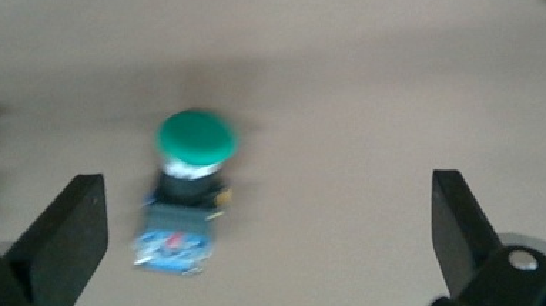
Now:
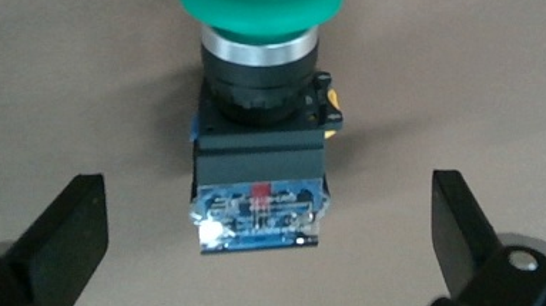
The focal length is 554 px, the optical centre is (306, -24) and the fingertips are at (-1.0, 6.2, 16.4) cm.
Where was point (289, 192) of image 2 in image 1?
[192, 240]
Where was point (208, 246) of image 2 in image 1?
[140, 262]
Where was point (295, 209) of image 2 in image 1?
[193, 251]
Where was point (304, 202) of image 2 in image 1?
[198, 247]
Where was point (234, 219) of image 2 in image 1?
[160, 250]
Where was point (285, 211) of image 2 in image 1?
[188, 250]
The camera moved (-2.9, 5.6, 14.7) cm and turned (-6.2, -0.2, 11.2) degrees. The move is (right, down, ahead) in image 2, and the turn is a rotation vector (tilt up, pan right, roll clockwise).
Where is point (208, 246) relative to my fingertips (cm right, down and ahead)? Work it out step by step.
Match in image 1: (140, 262)
Lens distortion: small, but the parallax is too slight for a reliable depth
Depth: about 14.8 cm
Right of the camera = (x - centre x) * depth / focal length = (208 - 306) * 14.8 / 554 = -2.6 cm
Down from the camera = (y - centre y) * depth / focal length = (246 - (-24)) * 14.8 / 554 = 7.2 cm
From the fingertips = (right, down, depth) - fingertips = (-2.6, 7.2, 14.8) - (-1.0, 6.2, 16.4) = (-1.6, 1.0, -1.6) cm
If I closed now, would that point be between the fingertips? yes
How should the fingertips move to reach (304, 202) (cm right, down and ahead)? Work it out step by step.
Match in image 1: (198, 247)
Lens distortion: small
Corrected for the turn = (198, 247) rotated by (6.2, 0.2, -11.2) degrees = (251, 191)
Parallax in x = 251 - 304 = -53 px
Pixels from centre = 251 - 306 = -55 px
Depth = (focal length * move right - pixels from centre * move ahead) / parallax = (554 * (-2.9) - (-55) * 14.7) / (-53) = (-1606.6 - (-808.5)) / (-53) = -798.1 / (-53) = 15.1 cm
Right of the camera = (x - centre x) * depth / focal length = (304 - 306) * 15.1 / 554 = -0.1 cm
Down from the camera = (y - centre y) * depth / focal length = (202 - (-24)) * 15.1 / 554 = 6.2 cm
From the fingertips = (right, down, depth) - fingertips = (-0.1, 6.2, 15.1) - (-1.0, 6.2, 16.4) = (0.9, 0.0, -1.3) cm
If I closed now, would that point be between the fingertips? yes
